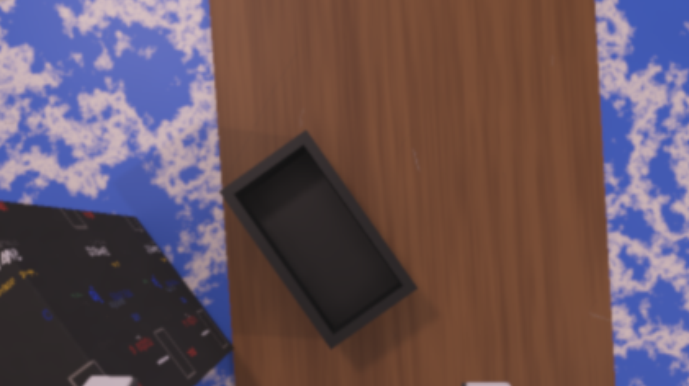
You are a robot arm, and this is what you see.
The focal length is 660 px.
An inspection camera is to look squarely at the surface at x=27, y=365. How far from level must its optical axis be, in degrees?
roughly 90 deg
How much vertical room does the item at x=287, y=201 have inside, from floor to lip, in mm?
roughly 27 millimetres
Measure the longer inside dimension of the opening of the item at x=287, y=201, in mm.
roughly 83 millimetres
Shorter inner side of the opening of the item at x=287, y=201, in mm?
roughly 41 millimetres
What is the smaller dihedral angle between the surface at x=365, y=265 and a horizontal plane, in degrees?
roughly 0 deg
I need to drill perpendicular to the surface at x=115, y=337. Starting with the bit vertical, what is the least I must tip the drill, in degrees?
roughly 90 deg
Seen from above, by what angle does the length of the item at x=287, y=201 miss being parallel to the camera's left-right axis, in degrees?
roughly 55 deg
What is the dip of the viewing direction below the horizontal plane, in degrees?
roughly 86 deg
